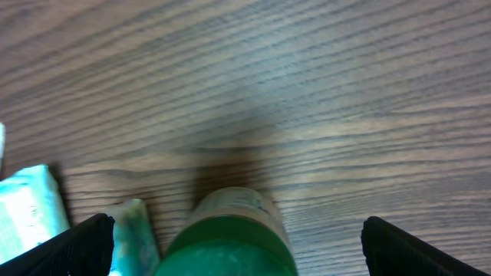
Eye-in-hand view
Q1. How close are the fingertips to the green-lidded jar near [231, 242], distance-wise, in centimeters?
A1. 0.8

